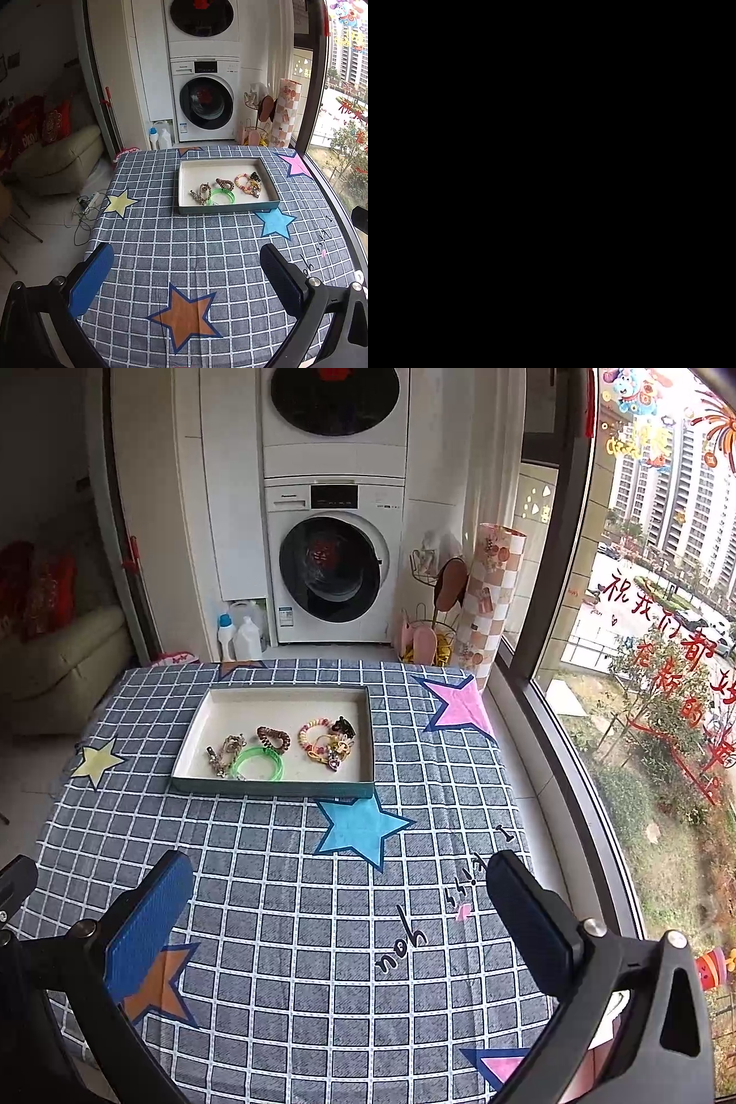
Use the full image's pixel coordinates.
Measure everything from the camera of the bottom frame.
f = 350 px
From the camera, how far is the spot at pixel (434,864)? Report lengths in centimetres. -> about 41.7 centimetres
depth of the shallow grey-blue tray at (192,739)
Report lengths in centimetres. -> about 51.5 centimetres
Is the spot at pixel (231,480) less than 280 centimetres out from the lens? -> yes
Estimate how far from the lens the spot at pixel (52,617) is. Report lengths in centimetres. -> about 108.7 centimetres
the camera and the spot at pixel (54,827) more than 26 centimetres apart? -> yes
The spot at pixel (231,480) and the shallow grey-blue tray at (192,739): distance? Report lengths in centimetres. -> about 130.0 centimetres
